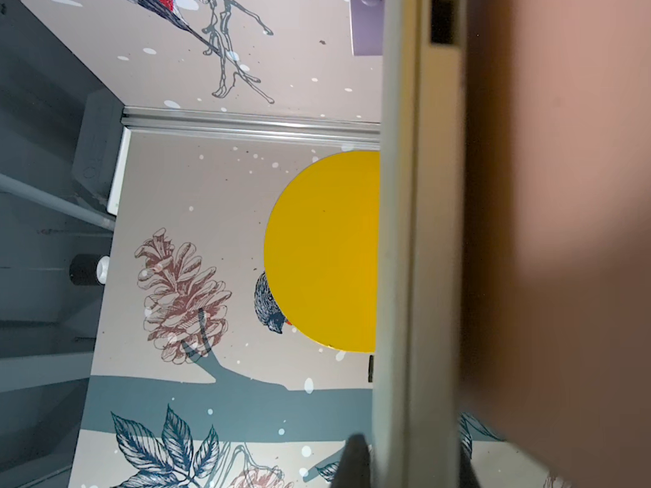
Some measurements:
* **range to the spot at pixel (170, 378) (cm):** 86.1
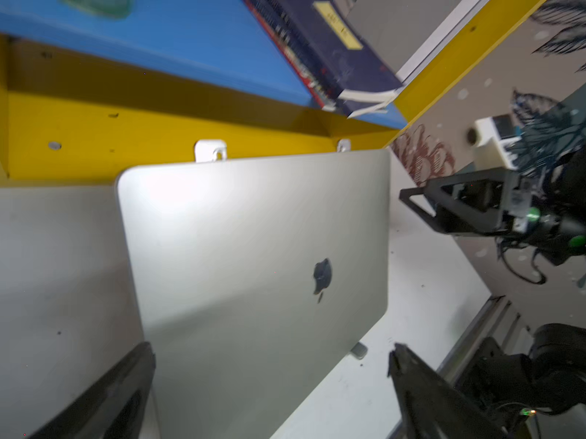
* **range to the spot at pixel (375, 297) (cm):** 33.3
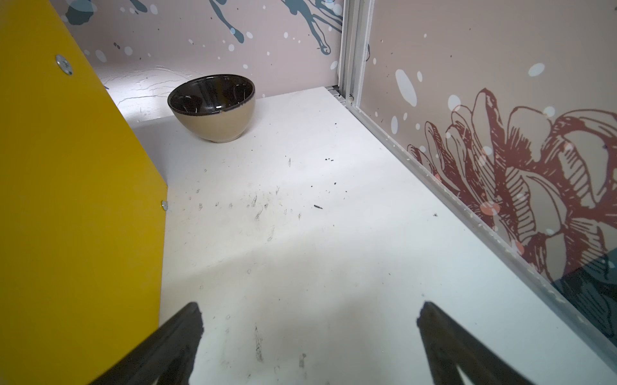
* **range to the spot at pixel (169, 13) (cm):** 34.3
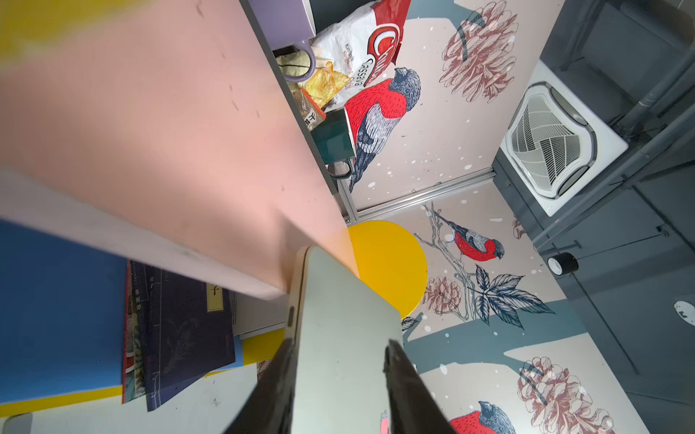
* **range to the spot at pixel (432, 128) (cm):** 67.8
